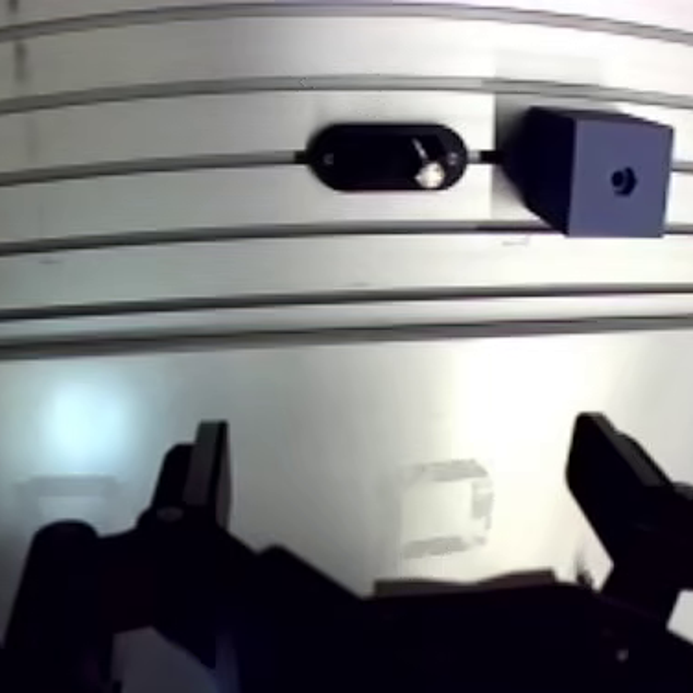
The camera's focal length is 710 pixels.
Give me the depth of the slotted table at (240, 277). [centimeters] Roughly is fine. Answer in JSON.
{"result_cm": 49}
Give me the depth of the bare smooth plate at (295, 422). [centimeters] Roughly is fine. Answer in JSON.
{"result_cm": 53}
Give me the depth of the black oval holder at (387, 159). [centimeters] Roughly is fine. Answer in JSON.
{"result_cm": 44}
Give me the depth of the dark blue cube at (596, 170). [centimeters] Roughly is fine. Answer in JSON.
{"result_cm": 39}
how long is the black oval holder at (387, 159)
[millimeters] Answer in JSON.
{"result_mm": 111}
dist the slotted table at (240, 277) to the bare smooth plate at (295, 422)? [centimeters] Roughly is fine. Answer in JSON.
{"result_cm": 12}
